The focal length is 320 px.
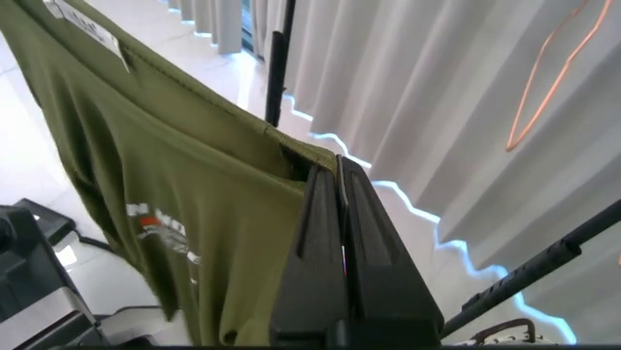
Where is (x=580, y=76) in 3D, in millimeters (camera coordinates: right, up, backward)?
(725, 258, -814)

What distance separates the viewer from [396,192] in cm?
149.0

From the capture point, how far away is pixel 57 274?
528 mm

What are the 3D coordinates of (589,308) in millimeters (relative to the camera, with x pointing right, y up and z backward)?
(966, -459, -1047)

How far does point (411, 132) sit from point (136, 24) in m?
1.984

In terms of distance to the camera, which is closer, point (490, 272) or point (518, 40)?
point (518, 40)

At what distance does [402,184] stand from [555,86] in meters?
0.721

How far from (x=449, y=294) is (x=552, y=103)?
29.27 inches

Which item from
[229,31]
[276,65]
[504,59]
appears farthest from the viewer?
[229,31]

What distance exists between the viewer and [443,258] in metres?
1.292

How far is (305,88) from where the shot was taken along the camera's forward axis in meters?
1.680

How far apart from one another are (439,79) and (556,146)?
1.391 feet

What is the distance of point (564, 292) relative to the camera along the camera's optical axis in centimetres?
106.7

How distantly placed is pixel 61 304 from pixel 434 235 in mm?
1283

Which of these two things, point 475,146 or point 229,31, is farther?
point 229,31

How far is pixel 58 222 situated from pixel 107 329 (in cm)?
56.0

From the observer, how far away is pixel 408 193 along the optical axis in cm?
144.0

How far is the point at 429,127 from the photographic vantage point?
123.7 cm

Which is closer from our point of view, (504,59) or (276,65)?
(276,65)

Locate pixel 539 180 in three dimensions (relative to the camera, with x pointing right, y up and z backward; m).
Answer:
(0.739, -0.020, -0.977)

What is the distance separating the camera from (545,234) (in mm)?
1031

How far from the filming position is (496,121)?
1.029 metres

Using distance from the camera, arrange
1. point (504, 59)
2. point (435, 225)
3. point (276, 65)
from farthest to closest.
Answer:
point (435, 225) → point (504, 59) → point (276, 65)
